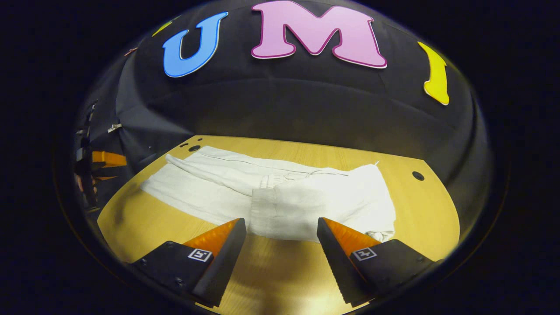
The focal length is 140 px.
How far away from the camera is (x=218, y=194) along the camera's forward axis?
0.956ft

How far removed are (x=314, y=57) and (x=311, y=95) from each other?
13.4 centimetres

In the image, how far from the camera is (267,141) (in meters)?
0.515

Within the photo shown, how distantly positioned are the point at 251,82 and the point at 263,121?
161 mm

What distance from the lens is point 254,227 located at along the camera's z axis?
20.9 centimetres

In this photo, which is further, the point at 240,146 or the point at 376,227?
the point at 240,146

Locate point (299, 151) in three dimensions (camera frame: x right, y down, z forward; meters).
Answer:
(0.059, -0.034, 0.443)

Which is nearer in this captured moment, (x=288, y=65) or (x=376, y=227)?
(x=376, y=227)

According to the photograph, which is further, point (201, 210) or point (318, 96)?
point (318, 96)

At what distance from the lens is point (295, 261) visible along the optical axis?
0.537 ft

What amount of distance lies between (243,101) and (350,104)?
0.338 meters

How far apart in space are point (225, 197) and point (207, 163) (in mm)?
168

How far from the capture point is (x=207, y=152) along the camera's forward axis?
1.488 feet

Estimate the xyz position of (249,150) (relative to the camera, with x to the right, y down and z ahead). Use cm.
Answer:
(-10.4, -3.9, 45.7)

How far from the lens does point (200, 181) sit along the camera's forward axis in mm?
325

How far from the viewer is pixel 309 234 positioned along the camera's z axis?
0.195 meters

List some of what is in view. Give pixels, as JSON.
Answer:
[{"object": "wooden bench", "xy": [433, 205]}]

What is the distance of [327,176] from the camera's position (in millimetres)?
280
